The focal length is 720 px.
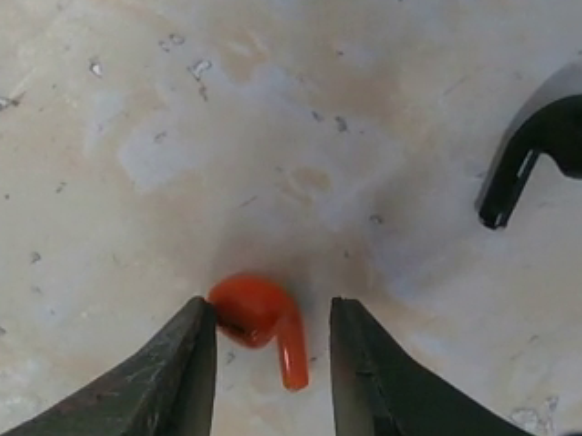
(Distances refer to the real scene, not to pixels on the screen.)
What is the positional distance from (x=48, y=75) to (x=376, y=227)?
0.070 metres

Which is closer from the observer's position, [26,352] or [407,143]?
[407,143]

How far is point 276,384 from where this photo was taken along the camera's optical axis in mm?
166

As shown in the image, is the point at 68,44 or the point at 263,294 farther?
the point at 263,294

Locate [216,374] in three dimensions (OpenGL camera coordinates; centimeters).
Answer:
(-1.6, -3.4, -15.7)

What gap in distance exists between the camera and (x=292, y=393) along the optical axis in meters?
0.168

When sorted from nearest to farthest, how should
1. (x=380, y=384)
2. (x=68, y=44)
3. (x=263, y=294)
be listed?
(x=380, y=384)
(x=68, y=44)
(x=263, y=294)

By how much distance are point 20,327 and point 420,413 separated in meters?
0.104

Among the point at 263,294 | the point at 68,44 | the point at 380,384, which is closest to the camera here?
the point at 380,384

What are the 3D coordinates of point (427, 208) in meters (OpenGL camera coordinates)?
(0.028, 0.002, -0.145)

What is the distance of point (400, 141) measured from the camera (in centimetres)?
13.8

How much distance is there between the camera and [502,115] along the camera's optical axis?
136mm

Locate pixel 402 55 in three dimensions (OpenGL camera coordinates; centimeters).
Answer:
(2.0, 3.0, -13.1)

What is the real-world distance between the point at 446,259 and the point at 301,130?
4.2 cm

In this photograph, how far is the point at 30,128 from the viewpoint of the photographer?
0.136 m

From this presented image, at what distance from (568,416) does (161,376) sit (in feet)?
0.381

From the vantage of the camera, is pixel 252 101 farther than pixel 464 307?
No

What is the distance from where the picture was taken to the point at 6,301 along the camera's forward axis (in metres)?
0.155

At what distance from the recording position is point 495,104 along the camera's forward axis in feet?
0.444

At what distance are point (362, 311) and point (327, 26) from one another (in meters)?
0.052

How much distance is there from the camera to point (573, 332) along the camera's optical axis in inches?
6.33

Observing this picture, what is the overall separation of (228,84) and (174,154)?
18 mm

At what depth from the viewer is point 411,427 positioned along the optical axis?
0.081 meters
